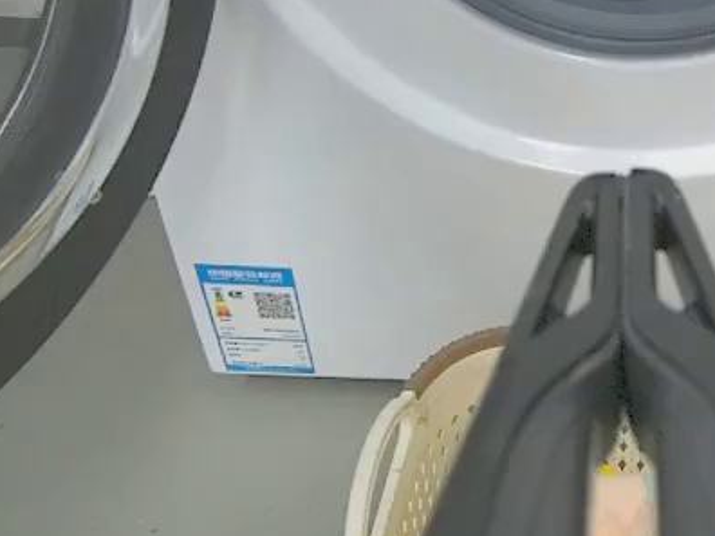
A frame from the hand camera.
**In terms of distance to the camera, which is greater: the spot at pixel <233, 305> or the spot at pixel <459, 212>? Reply in plain English.**
Looks like the spot at pixel <233, 305>.

**Tell me which of the spot at pixel <311, 192> and the spot at pixel <257, 4> sits nearer to the lens. Reply in plain English.**
The spot at pixel <257, 4> is closer.

**Any idea how far the spot at pixel <309, 177> is from the spot at pixel <194, 105>? Reply in plain English.**
Around 8.1cm.

**Guess how far the spot at pixel <194, 105> is from the lens. Reply in plain English.**
The depth is 58.4cm.

**How far is the spot at pixel <309, 177> from me, looking through this camera? Reply in plain English.**
That's 60.0cm.

**Quick one: depth of the spot at pixel <439, 410>? Reply in plain English.**
56.9cm.

**If you measured straight from the spot at pixel <311, 192> to the spot at pixel <439, 410> with a ruler, what would you get? Reply in plain English.**
The distance is about 16.4cm.

